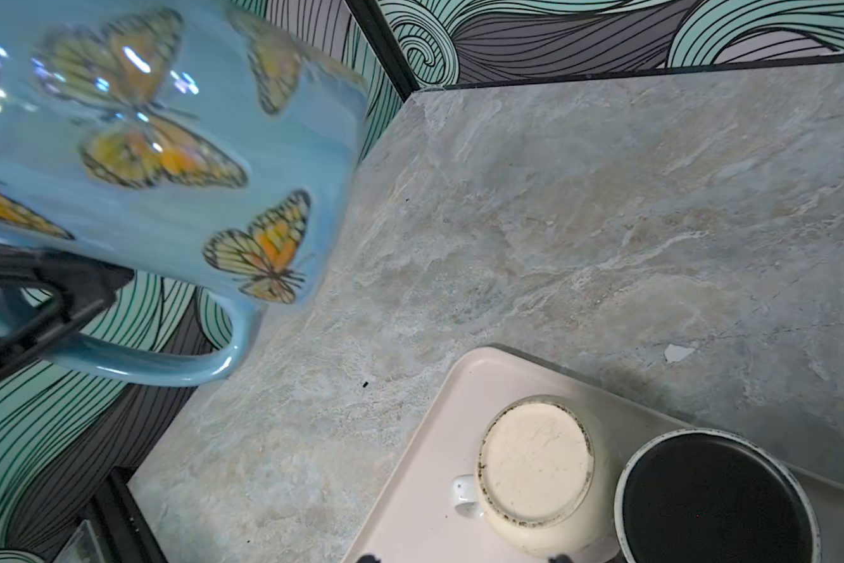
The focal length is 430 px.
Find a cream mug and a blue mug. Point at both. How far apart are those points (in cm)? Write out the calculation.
Cream mug: at (538, 487), depth ≈ 23.5 cm
Blue mug: at (73, 104), depth ≈ 10.3 cm
Difference in the image plane ≈ 18.9 cm
Depth difference = 23.5 − 10.3 = 13.2 cm
Total distance = √(difference in the image plane² + depth difference²) = √(18.9² + 13.2²) = 23.1 cm
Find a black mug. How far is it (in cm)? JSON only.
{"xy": [715, 516], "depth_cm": 19.1}
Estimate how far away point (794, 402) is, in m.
0.282
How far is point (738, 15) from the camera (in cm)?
44.1
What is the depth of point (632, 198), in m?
0.422
